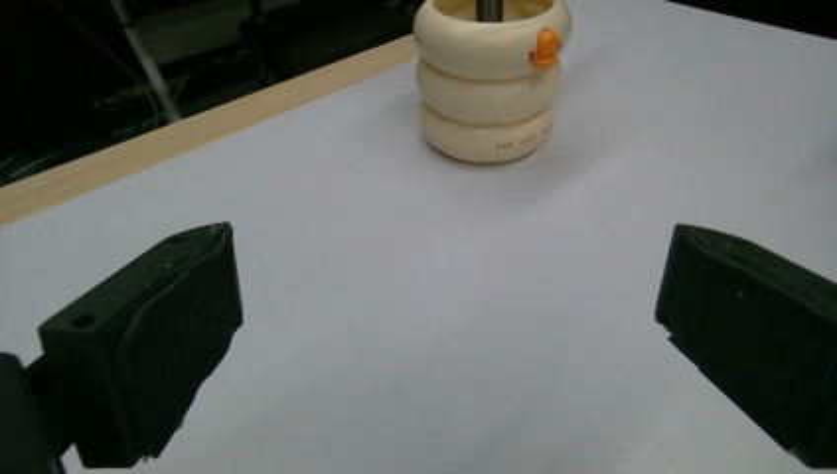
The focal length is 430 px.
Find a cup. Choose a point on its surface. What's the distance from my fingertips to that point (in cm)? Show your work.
Where the fingertips would meet: at (456, 244), depth ≈ 11.2 cm
Cup: at (490, 64), depth ≈ 25.7 cm
Ahead = object depth − fingertip depth = 25.7 − 11.2 = 14.5 cm
Right of the fingertips ≈ 3.3 cm
Down from the fingertips ≈ -10.6 cm
Total distance = √(ahead² + right² + down²) = √(14.5² + 3.3² + (-10.6)²) = 18.3 cm
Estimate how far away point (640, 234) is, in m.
0.262
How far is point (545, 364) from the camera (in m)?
0.206
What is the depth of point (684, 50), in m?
0.433
